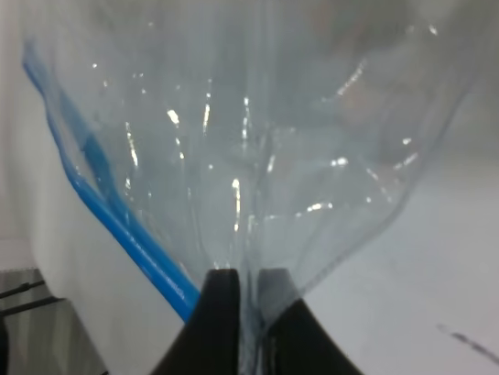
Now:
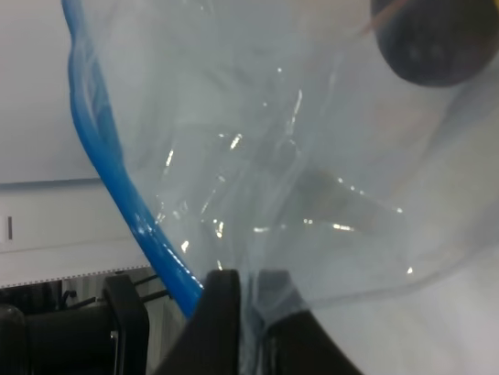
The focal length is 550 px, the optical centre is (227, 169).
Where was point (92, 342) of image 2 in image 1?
out of view
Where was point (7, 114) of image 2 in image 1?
out of view
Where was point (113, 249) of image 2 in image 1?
[7, 247]
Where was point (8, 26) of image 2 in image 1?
out of view
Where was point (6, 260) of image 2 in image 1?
out of view
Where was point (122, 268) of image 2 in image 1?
[17, 267]
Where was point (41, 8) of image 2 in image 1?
out of view
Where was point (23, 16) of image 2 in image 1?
out of view
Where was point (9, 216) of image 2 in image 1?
out of view
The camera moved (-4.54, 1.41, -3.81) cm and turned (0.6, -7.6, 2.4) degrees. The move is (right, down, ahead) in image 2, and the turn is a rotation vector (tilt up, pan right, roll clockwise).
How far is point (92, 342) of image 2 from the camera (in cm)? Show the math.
In image 1: out of view, so can't triangulate
Depth by eye ≈ 58.3 cm
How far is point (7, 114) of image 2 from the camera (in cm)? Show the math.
In image 1: out of view, so can't triangulate
Depth by eye ≈ 86.5 cm
